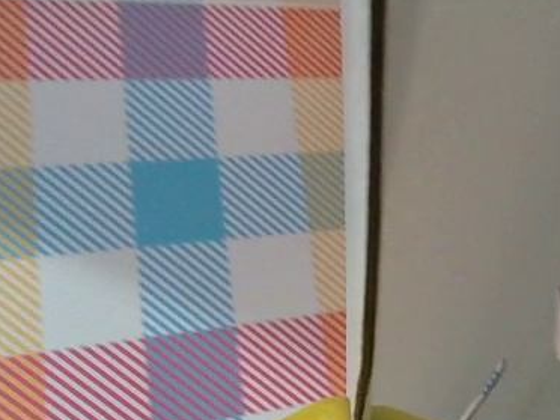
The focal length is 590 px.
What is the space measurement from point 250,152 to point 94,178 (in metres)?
0.157

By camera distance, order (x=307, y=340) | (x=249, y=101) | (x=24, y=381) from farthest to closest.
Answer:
(x=249, y=101) → (x=307, y=340) → (x=24, y=381)

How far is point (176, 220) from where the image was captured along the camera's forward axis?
2.000 ft

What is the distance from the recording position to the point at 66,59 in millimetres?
620

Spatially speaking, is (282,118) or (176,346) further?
(282,118)

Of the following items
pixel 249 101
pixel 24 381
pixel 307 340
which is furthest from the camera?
pixel 249 101

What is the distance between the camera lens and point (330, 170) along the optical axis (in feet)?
2.139

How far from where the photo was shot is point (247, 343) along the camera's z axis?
599 millimetres

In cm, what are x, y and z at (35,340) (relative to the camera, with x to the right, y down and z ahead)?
(-22.0, 11.9, 56.5)

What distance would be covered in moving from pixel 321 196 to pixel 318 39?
0.184 meters

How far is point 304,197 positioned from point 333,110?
10.8 cm

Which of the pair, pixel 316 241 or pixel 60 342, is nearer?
pixel 60 342

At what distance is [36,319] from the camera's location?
0.568 m

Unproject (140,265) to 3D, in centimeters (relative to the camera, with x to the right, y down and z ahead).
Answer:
(-13.3, 5.4, 59.5)

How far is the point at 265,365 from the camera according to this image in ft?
1.961

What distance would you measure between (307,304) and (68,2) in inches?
15.56

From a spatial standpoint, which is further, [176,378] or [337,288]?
[337,288]

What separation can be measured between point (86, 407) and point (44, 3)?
0.398 meters

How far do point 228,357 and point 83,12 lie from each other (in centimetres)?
38.0

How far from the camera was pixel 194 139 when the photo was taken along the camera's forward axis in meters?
0.630

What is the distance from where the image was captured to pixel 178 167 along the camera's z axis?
62.1cm

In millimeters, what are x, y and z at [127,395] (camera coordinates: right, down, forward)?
(-141, 173, 569)

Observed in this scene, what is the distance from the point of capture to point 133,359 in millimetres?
576
